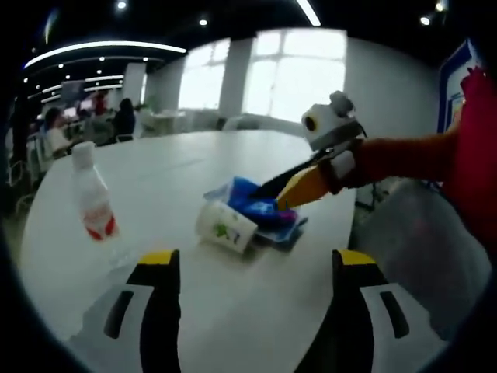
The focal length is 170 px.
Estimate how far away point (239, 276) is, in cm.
20.8
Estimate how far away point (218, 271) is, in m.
0.209
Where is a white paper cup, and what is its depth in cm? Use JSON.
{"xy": [220, 224], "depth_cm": 23.0}
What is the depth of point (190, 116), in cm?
263.4
